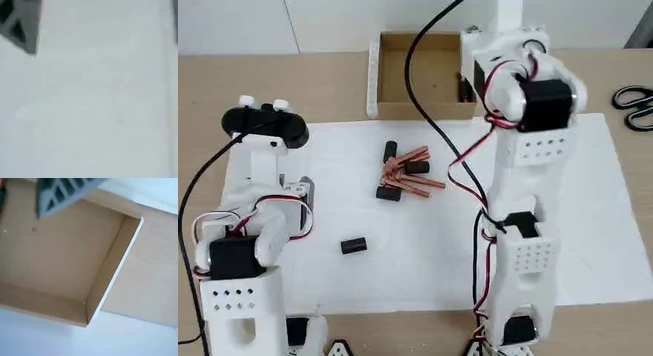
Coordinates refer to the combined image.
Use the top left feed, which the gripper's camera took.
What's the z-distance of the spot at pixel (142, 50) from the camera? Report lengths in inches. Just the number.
10.7
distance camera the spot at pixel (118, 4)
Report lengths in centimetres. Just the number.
27.9
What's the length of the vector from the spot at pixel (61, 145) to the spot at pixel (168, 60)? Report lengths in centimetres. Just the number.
10.7
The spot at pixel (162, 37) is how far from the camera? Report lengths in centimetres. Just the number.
27.6
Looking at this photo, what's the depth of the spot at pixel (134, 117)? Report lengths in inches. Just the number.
10.3
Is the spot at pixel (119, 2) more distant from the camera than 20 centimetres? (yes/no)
yes
